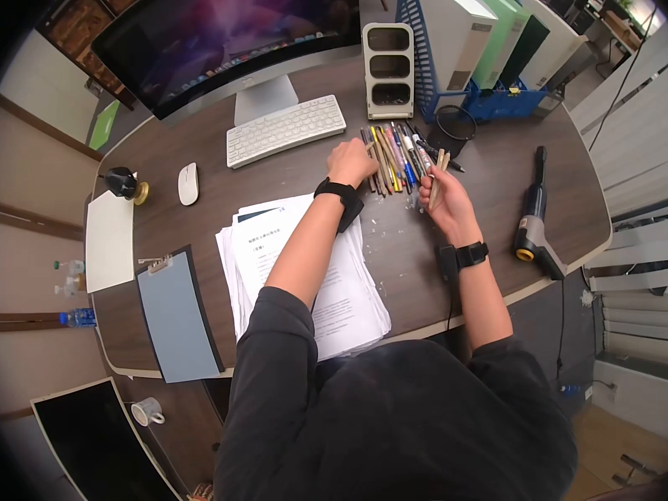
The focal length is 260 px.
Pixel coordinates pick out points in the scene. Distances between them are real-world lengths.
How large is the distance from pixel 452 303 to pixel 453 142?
354mm

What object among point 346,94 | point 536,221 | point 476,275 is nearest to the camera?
point 476,275

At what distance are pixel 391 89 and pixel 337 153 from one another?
267 millimetres

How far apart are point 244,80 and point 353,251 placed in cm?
47.9

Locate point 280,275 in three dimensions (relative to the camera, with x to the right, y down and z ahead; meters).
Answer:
(-0.072, 0.033, 0.339)

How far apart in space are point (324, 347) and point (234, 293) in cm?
21.6

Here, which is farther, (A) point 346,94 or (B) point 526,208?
(A) point 346,94

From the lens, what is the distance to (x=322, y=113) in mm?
531

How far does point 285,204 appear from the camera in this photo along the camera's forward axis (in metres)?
0.501

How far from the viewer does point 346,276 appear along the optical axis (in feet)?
1.513

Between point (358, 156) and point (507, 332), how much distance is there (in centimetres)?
41.1

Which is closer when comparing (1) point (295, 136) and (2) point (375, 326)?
(2) point (375, 326)

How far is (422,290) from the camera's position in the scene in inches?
19.41

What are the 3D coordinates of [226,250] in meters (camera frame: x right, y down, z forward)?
(-0.230, -0.002, 0.514)

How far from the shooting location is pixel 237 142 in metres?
0.549

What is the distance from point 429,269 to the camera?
1.621 ft

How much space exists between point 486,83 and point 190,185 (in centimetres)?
71.0

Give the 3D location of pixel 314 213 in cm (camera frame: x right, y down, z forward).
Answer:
(-2.9, -5.5, 38.2)

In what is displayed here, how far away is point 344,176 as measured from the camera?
0.402 m

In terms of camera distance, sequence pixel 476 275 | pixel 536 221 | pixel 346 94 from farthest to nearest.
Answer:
pixel 346 94 > pixel 536 221 > pixel 476 275

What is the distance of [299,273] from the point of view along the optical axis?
13.48 inches

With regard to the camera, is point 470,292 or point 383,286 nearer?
point 470,292

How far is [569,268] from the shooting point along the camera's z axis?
16.28 inches
